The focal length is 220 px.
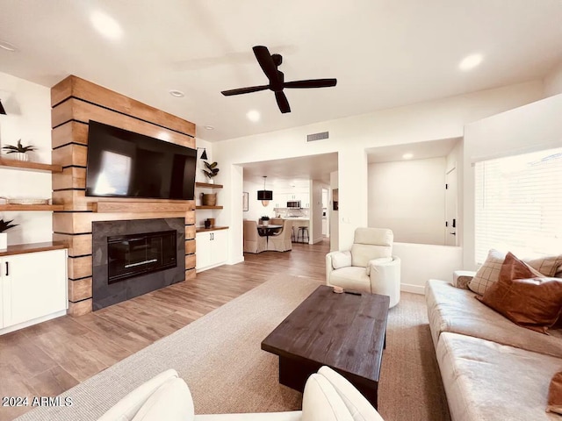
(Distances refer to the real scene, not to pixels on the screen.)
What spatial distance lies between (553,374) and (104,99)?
4927 mm

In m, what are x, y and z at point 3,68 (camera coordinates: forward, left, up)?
(2.65, 3.28, 1.68)

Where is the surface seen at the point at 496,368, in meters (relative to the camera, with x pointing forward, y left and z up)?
(1.24, -1.19, -0.88)

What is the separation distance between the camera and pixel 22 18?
6.45 ft

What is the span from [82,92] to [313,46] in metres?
2.93

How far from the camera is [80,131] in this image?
2.87 m

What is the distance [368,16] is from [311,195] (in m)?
6.37

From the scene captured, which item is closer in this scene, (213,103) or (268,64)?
(268,64)

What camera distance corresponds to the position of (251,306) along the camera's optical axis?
306 centimetres

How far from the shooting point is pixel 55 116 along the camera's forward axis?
300 centimetres

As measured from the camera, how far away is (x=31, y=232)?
9.57 feet

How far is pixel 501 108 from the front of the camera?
9.98ft

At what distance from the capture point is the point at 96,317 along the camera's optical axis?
2.80 metres

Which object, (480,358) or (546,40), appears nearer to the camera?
(480,358)

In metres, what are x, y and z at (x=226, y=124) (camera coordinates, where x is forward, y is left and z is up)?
(4.39, 1.06, 1.70)

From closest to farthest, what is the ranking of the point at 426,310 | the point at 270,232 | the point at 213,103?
the point at 426,310
the point at 213,103
the point at 270,232

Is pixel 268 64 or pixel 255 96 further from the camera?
pixel 255 96

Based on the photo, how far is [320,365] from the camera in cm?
136

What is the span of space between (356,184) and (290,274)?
85.8 inches

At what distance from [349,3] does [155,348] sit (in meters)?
3.50

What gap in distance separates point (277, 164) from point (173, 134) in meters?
2.37

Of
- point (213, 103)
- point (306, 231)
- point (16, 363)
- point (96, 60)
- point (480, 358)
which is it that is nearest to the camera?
point (480, 358)

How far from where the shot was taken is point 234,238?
5.45 meters
